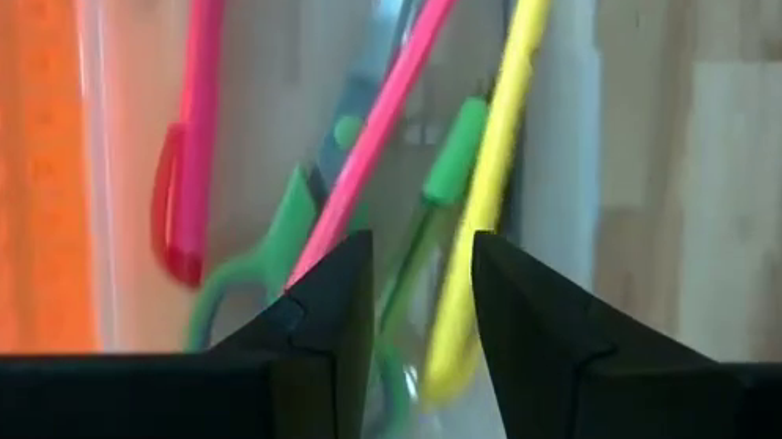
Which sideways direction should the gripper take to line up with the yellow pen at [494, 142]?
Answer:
right
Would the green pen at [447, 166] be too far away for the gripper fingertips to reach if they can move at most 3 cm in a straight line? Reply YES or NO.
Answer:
YES
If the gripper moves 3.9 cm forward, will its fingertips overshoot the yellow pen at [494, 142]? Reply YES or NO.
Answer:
NO
